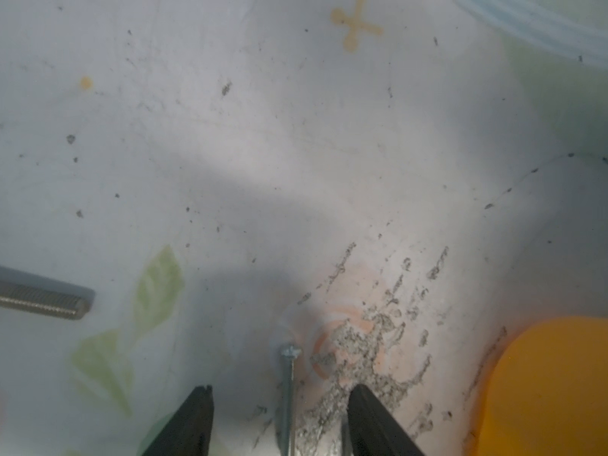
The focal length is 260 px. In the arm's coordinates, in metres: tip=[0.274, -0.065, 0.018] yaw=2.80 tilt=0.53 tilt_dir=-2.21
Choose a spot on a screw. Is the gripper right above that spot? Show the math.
Screw: pixel (292, 350)
Where the gripper would land: (276, 377)
Gap right in the picture ≈ 0.006 m
Gap up in the picture ≈ 0.010 m
Picture right, in the arm's axes = (cos(yaw), sin(yaw)) = (cos(2.80), sin(2.80)) = (-0.942, 0.335)
Picture up, in the arm's axes = (-sin(yaw), cos(yaw)) = (-0.335, -0.942)
Move = gap right × picture right + gap up × picture up = 0.006 × (-0.942, 0.335) + 0.010 × (-0.335, -0.942) = (-0.009, -0.007) m
Target = tip + move = (0.274, -0.065) + (-0.009, -0.007) = (0.265, -0.072) m
Distance to move = √((-0.009)² + (-0.007)²) = 0.011 m
Lined up (within 0.02 m)? 0.011 < 0.02, so yes
